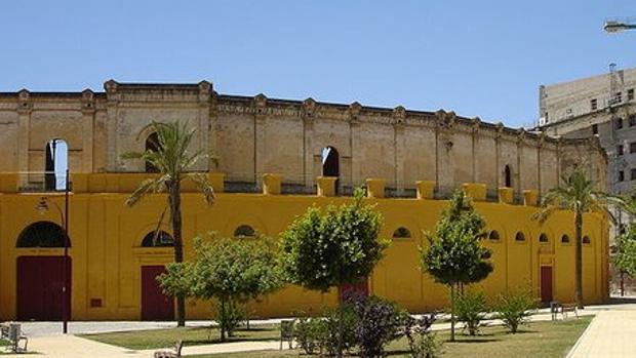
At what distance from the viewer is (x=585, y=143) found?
74.1 meters

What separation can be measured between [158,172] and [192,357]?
22714 millimetres

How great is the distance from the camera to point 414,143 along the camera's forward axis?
60.7 m

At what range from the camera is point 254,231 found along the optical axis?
50281 millimetres

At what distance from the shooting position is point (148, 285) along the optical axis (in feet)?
160

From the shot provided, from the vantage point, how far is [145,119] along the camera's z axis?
5200 cm

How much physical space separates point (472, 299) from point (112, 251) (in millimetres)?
19168

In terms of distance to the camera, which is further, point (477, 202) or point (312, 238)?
point (477, 202)

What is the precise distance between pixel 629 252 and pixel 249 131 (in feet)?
76.2

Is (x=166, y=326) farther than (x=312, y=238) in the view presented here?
Yes

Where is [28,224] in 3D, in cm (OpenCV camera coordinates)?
(-1400, 218, 4894)

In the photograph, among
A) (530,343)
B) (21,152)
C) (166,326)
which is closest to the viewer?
(530,343)

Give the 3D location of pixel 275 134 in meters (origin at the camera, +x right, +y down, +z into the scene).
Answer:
(-2.35, -2.44, 56.00)

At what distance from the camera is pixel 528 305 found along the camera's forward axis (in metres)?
38.2

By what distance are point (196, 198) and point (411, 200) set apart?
12.1 metres

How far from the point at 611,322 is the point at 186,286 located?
61.1 ft

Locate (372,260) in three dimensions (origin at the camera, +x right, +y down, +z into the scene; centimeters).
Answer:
(150, 222, 2777)

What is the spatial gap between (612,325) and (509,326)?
477 cm

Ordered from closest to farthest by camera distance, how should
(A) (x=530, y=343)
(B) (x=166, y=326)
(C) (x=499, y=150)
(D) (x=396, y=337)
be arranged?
(D) (x=396, y=337)
(A) (x=530, y=343)
(B) (x=166, y=326)
(C) (x=499, y=150)

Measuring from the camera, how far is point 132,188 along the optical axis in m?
49.4

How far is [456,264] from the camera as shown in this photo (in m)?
35.7

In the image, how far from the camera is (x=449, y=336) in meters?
36.1

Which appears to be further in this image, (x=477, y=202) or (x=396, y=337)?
(x=477, y=202)
